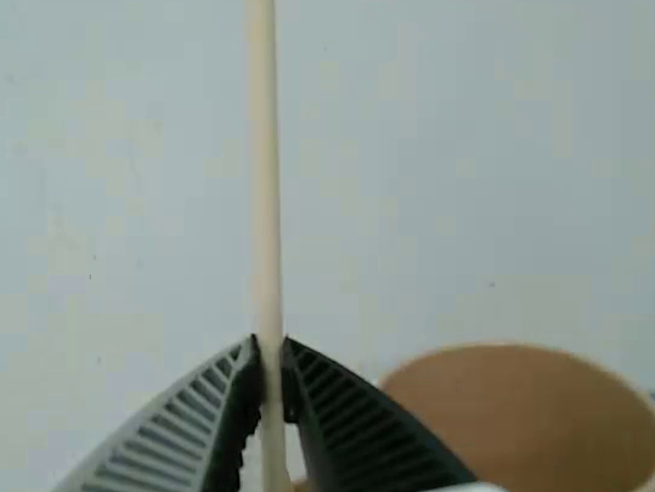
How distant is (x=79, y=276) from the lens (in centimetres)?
29.1

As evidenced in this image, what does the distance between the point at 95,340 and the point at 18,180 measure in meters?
0.098

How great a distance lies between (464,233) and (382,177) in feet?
0.245

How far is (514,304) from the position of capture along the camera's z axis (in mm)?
407

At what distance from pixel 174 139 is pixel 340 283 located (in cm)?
13.6

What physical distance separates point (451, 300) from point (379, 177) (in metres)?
0.109

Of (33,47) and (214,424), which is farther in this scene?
(33,47)

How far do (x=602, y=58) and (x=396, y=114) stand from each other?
141 mm

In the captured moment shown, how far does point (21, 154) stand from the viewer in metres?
0.259

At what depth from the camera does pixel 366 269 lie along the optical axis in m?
0.354

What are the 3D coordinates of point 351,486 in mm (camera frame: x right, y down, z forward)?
(4, 36, 81)

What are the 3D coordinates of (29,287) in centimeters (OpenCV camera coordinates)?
(-15.5, 2.1, 28.3)

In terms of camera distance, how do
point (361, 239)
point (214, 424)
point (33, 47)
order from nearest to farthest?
point (214, 424)
point (33, 47)
point (361, 239)

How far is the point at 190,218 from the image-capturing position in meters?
0.302

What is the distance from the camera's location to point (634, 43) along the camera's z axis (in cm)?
36.0

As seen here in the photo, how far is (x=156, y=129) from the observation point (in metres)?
0.279

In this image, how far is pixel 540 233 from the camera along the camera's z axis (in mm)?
390

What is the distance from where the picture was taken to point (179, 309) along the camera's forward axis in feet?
1.049

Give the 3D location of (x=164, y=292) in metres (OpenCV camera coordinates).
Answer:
(-0.093, 0.026, 0.312)

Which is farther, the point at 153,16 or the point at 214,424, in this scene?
the point at 153,16

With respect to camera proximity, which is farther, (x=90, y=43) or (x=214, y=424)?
(x=90, y=43)

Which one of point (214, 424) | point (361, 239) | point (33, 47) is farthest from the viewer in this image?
point (361, 239)

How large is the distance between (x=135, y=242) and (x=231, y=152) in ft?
0.233
